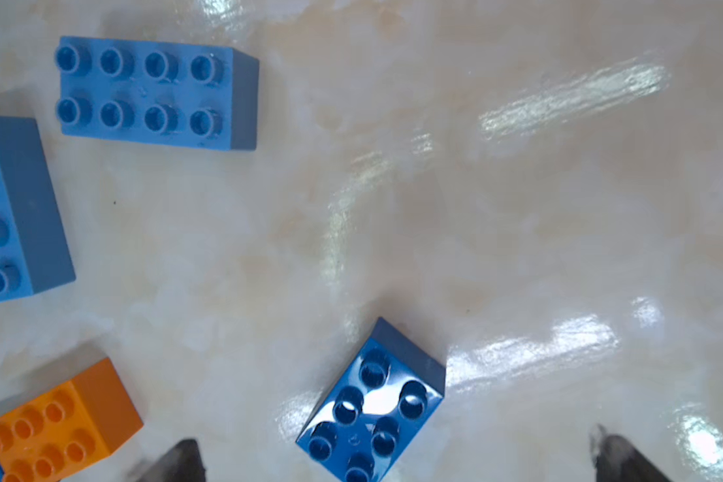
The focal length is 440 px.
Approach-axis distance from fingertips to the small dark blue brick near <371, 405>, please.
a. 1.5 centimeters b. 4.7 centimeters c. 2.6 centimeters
b

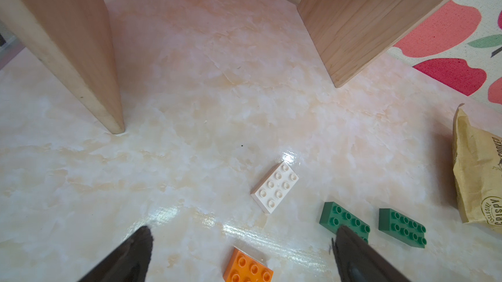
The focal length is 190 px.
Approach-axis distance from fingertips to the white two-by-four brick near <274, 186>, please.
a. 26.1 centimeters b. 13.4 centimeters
b

